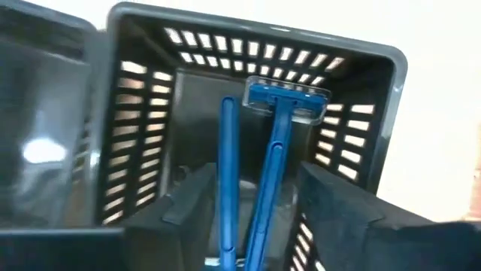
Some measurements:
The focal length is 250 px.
* **the blue razor seen at column 296, row 102 ahead of fingertips along the tool axis:** 3.3 cm.
* **the blue razor seen at column 296, row 102 sideways distance from gripper:** Right 2.0 cm.
* **Up/down (gripper camera) from the tool axis to the blue razor seen at column 296, row 102:** Up.
